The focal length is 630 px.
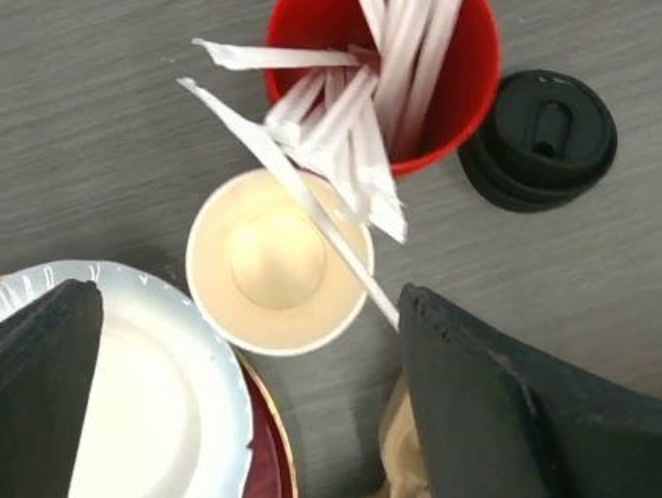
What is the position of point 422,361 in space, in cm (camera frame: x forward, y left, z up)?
(13.6, -1.9, -2.3)

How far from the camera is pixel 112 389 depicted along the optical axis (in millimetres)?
392

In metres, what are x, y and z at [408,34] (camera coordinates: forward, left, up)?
(0.310, -0.038, 0.106)

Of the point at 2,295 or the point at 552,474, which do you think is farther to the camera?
the point at 2,295

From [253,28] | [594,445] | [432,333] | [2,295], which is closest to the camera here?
[594,445]

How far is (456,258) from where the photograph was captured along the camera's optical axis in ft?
1.42

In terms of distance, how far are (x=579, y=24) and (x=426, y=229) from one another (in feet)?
0.58

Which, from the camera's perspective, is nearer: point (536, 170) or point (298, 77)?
point (298, 77)

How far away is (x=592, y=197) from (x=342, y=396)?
21.4cm

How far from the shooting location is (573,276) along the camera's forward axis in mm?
439

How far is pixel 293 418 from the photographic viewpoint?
421mm

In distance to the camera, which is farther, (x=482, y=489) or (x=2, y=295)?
(x=2, y=295)

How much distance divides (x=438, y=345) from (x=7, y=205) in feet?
1.24

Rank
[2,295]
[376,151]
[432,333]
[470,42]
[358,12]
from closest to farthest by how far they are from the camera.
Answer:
[432,333], [376,151], [470,42], [358,12], [2,295]

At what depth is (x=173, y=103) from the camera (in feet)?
1.38

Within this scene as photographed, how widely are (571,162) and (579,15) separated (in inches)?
5.11

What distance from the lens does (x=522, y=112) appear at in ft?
1.30

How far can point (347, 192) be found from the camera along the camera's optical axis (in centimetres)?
22.0

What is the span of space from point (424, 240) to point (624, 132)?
6.12 inches

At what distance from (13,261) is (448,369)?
0.37 metres

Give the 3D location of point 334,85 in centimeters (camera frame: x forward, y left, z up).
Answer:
(30.5, -0.2, 7.9)

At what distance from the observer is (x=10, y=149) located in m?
0.41

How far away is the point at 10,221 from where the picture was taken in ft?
1.34
